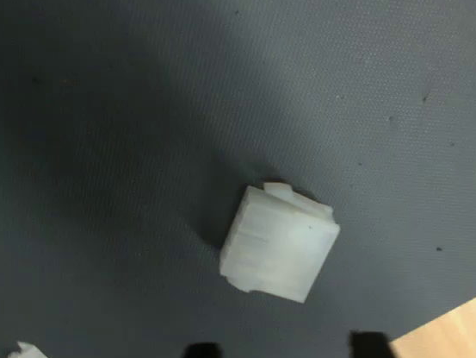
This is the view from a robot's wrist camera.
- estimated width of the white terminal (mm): 27
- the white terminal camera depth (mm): 137
